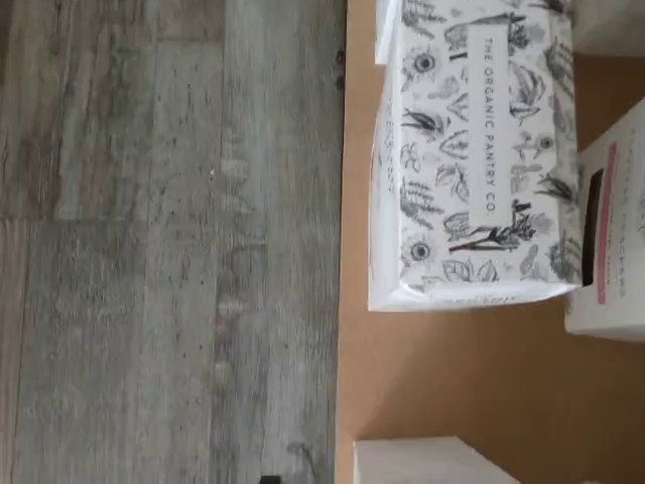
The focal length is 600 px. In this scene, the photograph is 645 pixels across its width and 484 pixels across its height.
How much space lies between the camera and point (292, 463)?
0.45 metres

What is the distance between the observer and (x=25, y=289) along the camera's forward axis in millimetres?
462

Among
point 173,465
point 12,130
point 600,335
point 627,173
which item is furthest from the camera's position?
point 12,130

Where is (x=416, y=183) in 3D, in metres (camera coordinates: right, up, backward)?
(0.031, 0.025, -0.219)

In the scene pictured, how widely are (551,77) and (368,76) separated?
21.3cm

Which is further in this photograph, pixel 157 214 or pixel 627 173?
pixel 157 214

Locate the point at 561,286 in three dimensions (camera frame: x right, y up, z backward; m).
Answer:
(0.080, -0.012, -0.211)

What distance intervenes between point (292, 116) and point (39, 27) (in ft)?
0.71

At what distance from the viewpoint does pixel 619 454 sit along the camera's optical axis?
1.240 feet

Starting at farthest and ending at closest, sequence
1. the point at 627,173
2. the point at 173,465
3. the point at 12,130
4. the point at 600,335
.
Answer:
the point at 12,130, the point at 173,465, the point at 600,335, the point at 627,173

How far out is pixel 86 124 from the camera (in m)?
0.48

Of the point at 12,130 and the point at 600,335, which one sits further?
the point at 12,130

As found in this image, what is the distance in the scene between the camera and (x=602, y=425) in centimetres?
38.1

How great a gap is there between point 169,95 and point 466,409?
0.33 metres

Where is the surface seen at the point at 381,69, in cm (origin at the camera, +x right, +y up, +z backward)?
(3.5, 12.6, -41.9)

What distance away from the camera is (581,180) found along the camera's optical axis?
0.39 meters

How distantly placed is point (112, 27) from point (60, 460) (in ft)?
1.10

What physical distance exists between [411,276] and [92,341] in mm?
325

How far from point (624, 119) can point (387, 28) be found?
0.478ft

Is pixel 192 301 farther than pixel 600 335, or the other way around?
pixel 192 301

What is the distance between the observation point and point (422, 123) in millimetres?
223

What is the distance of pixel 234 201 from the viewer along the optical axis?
0.48 meters

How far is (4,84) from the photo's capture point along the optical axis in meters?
0.49
